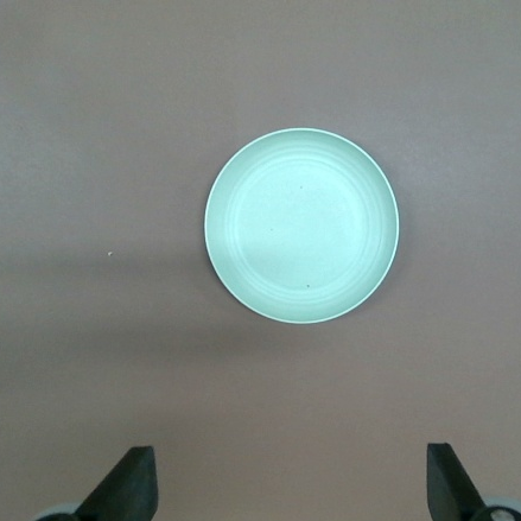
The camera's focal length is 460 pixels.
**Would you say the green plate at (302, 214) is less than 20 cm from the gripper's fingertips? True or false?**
False

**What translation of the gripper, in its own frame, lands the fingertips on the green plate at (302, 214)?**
0.9 cm left / 10.1 cm up / 39.6 cm forward

